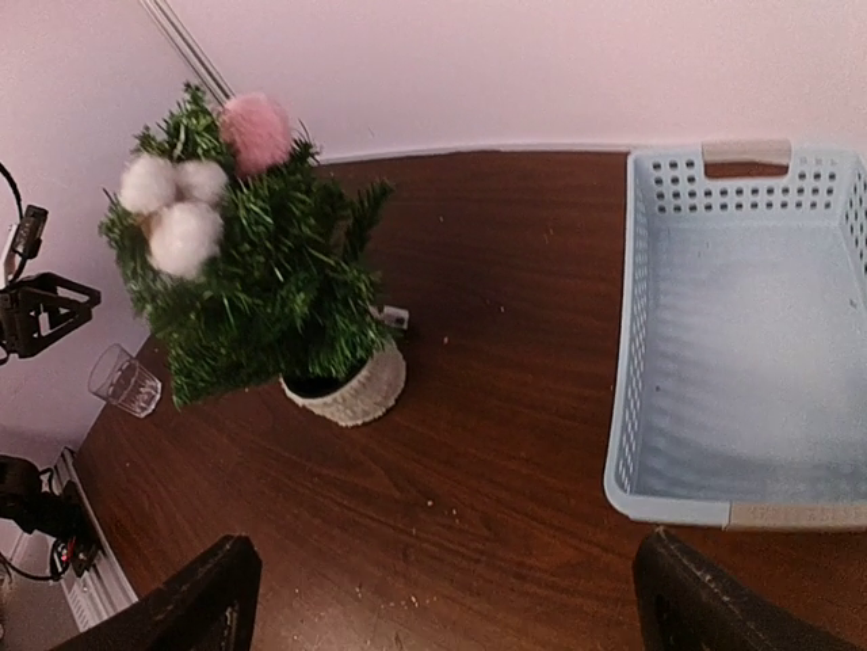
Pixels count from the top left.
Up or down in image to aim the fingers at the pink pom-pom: up
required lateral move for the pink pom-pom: left
